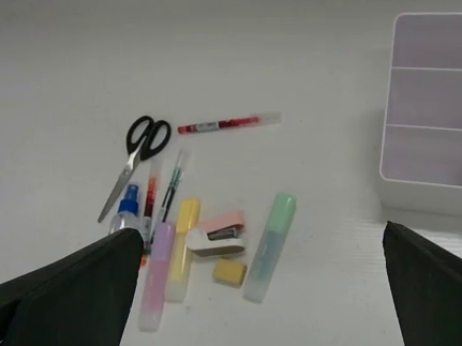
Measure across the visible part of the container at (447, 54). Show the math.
Physical size ≈ 19.0 cm
Edge pixels: (428, 211), (450, 14)
Size in the image = √((450 − 428)² + (211 − 14)²) = 198 px
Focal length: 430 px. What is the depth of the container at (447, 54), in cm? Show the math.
Depth = focal length × physical size / size in the image = 430 × 19.0 / 198 = 41.3 cm
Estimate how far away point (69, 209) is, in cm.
55.2
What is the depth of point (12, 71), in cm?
70.6
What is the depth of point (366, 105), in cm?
52.2
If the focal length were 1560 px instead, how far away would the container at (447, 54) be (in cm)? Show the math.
Depth = focal length × physical size / size in the image = 1560 × 19.0 / 198 = 149.7 cm
